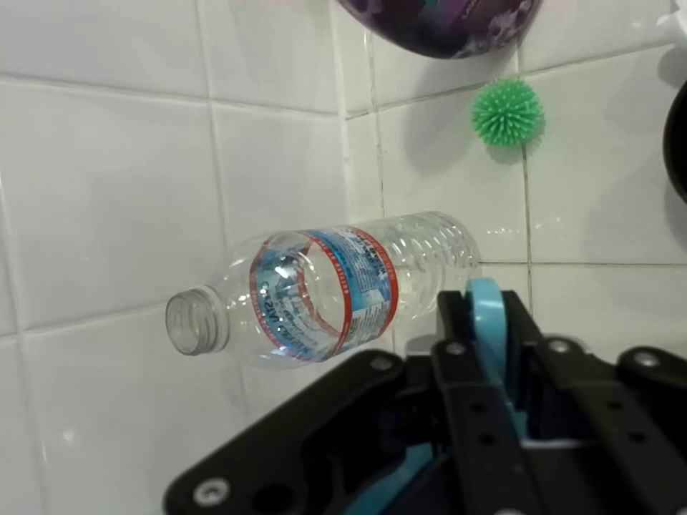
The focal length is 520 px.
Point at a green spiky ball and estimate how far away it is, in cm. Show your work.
Location: (507, 112)
Endpoints: (471, 121), (543, 109)
Size in the image = √((543 - 471)² + (121 - 109)²) = 73 px
True size ≈ 4.0 cm
Distance = focal length · true size / size in the image = 520 · 4.0 / 73 = 28.5 cm
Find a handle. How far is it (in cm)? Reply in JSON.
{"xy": [490, 326], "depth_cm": 14.9}
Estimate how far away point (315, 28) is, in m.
0.383
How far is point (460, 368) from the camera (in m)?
0.118
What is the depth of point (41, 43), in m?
0.242
